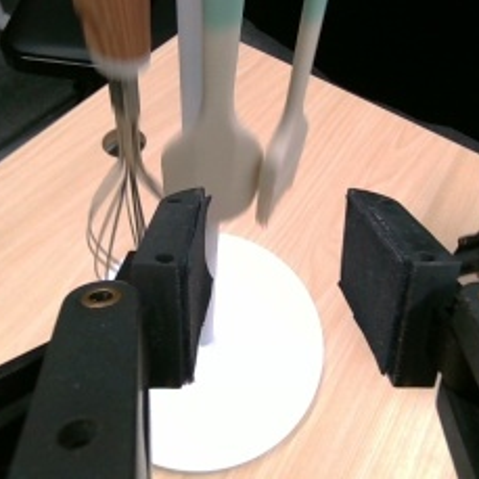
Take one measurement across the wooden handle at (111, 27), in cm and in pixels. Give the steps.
Actual size ≈ 1.7 cm
Edge pixels: (84, 27), (149, 27)
Size in pixels = 149 - 84 = 65 px
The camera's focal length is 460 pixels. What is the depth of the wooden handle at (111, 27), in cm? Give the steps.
Distance = focal length * actual size / size in pixels = 460 * 1.7 / 65 = 12.0 cm
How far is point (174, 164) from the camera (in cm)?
17.8
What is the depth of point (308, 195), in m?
0.50
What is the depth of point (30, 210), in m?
0.46
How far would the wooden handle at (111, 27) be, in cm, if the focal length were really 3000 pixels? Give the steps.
Distance = focal length * actual size / size in pixels = 3000 * 1.7 / 65 = 78.5 cm
